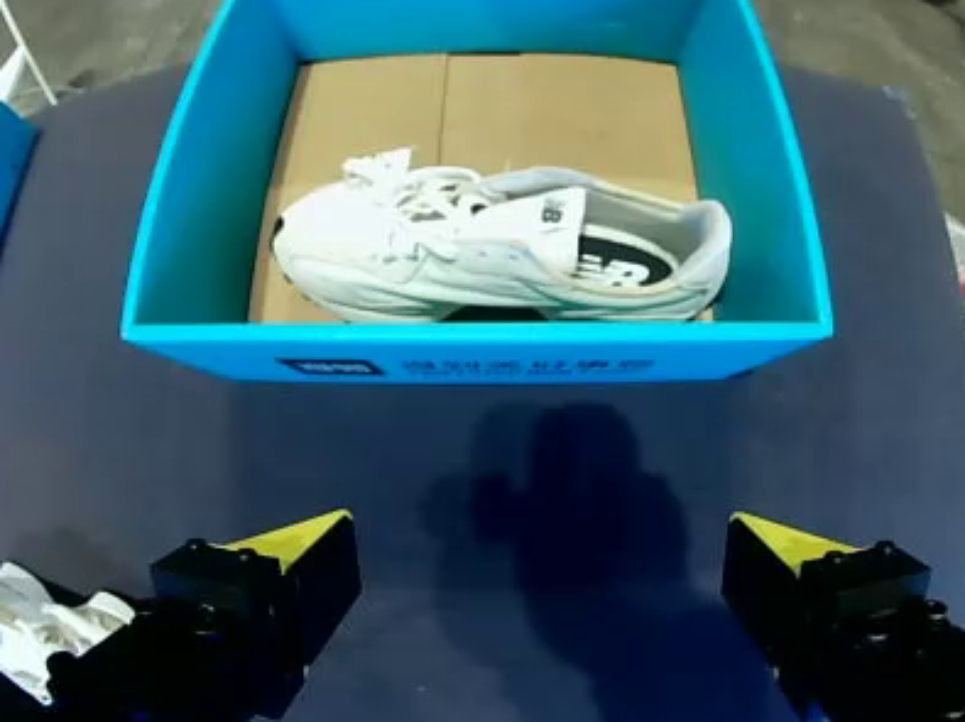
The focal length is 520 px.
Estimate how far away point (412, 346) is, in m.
0.23
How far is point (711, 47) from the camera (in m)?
0.35
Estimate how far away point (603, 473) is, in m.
0.35
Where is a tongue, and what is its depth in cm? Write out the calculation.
Position in the image: (544, 221)
Edges: (461, 231), (579, 231)
Size in pixels = 579 - 461 = 118 px
Real size: about 6.3 cm
Depth = focal length * real size / size in pixels = 520 * 6.3 / 118 = 27.8 cm
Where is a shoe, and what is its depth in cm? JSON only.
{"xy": [393, 245], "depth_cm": 27.9}
